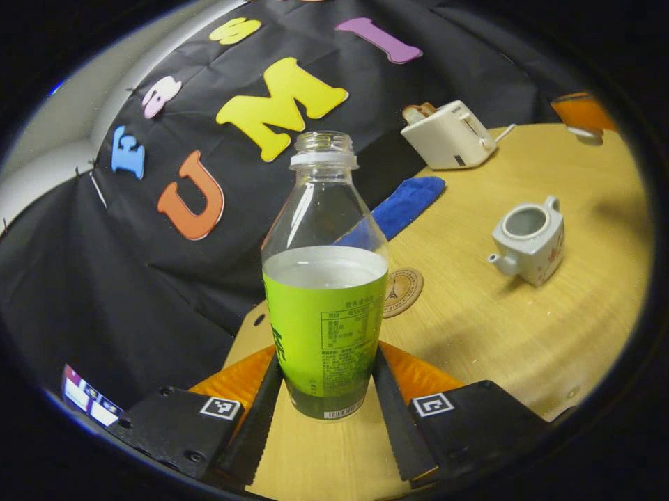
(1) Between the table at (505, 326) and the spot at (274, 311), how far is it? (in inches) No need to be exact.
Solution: roughly 7 inches
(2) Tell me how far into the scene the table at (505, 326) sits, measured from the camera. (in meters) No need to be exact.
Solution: roughly 0.14 meters
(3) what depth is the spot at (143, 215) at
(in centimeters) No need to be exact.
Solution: roughly 61 centimeters
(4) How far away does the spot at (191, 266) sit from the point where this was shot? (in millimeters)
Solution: roughly 685 millimeters
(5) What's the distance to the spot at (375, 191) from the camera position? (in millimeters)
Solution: roughly 593 millimeters
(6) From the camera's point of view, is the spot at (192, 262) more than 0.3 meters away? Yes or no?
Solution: yes
